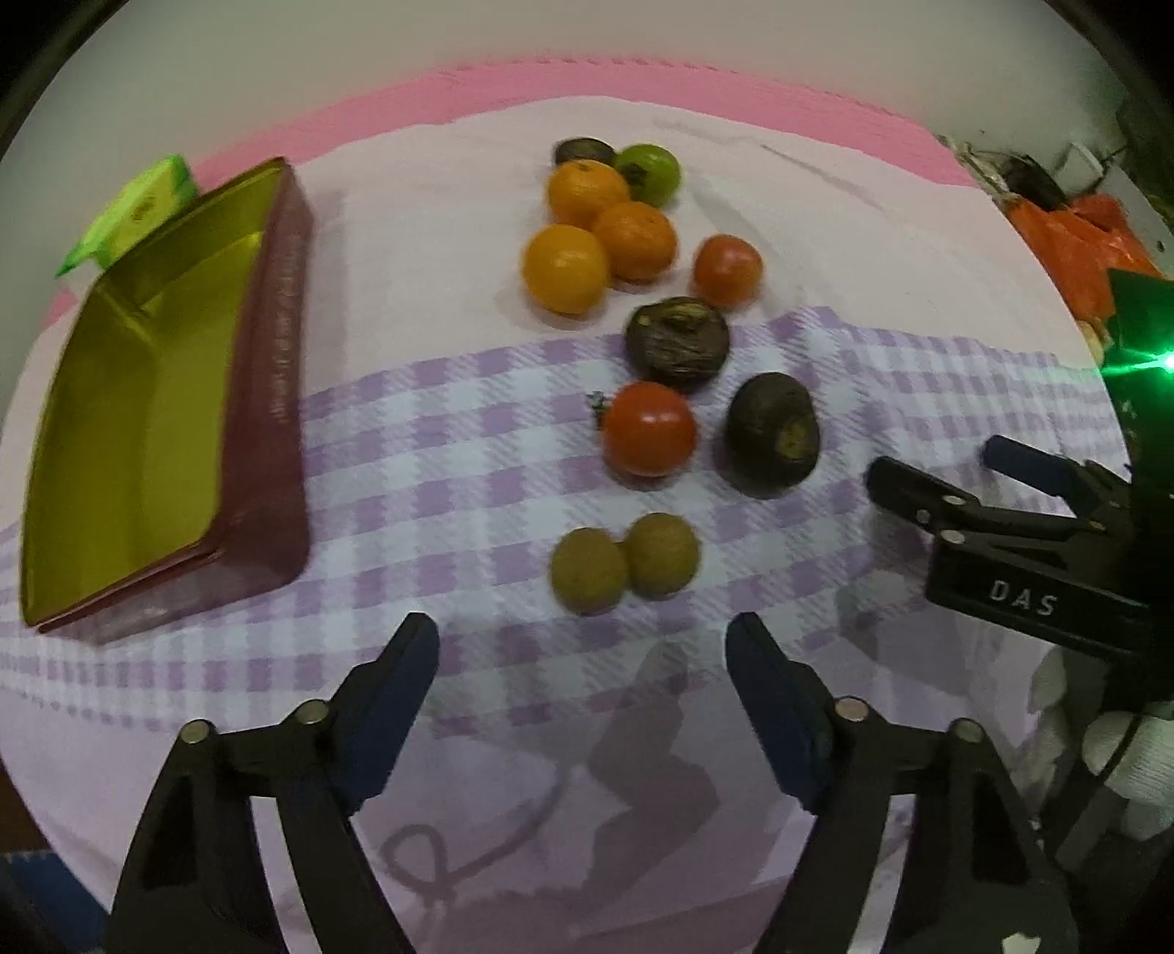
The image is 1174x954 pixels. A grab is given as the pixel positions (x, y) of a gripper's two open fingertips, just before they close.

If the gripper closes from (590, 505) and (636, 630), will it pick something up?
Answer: Yes

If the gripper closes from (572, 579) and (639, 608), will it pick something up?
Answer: No

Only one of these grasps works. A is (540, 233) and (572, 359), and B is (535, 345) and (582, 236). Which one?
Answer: A

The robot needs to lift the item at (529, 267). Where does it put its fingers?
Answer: [[493, 305], [638, 293]]

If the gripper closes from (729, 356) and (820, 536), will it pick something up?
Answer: No

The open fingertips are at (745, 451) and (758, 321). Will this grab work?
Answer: No

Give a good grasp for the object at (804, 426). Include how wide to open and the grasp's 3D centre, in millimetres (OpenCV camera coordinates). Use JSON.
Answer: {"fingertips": [[746, 351], [800, 550]], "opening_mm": 82, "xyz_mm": [71, -21, 157]}

